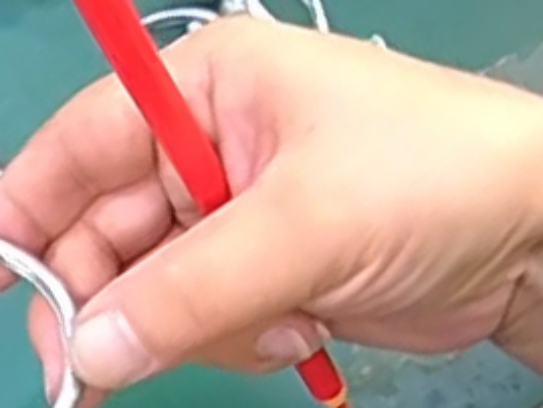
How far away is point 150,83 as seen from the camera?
0.213m

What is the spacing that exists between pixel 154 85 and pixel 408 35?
211 mm

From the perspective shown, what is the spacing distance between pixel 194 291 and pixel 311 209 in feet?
0.088

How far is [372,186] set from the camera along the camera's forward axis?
0.702 ft

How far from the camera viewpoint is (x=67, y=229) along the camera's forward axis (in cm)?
24.6

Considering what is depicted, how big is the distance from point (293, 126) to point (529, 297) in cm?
6.3

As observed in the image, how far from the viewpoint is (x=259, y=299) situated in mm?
215

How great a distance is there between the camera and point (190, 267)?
0.217 meters

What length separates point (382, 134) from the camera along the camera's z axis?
0.223m

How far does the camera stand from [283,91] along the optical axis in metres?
0.227

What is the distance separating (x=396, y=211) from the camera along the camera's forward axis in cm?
21.4

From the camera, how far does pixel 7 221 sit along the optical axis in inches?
9.39

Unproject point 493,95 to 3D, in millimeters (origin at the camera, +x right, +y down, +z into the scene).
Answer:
(44, -22, 237)

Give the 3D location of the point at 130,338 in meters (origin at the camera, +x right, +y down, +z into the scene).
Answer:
(-0.027, 0.026, 0.218)

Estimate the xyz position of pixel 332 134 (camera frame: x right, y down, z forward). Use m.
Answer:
(0.011, -0.013, 0.221)
